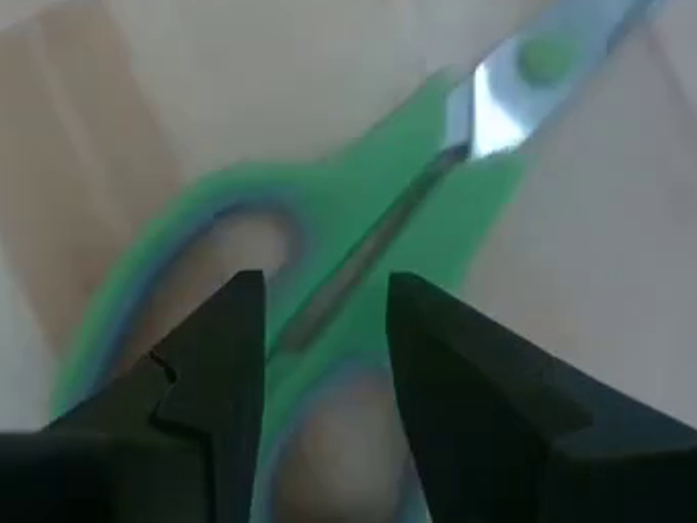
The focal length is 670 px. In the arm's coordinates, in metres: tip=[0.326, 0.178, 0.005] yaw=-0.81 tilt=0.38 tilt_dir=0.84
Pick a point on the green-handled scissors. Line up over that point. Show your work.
Green-handled scissors: at (283, 249)
Going straight down, the gripper lands at: (323, 285)
Error right in the picture ~ -0.007 m
Error up in the picture ~ 0.007 m
Picture right, in the arm's axes = (cos(yaw), sin(yaw)) = (cos(-0.81), sin(-0.81)) = (0.689, -0.724)
Picture up, in the arm's axes = (-sin(yaw), cos(yaw)) = (0.724, 0.689)
Move = error right * picture right + error up * picture up = -0.007 * (0.689, -0.724) + 0.007 * (0.724, 0.689) = (0.000, 0.010) m
New position = tip + move = (0.326, 0.178) + (0.000, 0.010) = (0.326, 0.188) m
Distance to move = sqrt(0.000**2 + 0.010**2) = 0.010 m
Already lined up (within 0.02 m)? 0.010 < 0.02, so yes
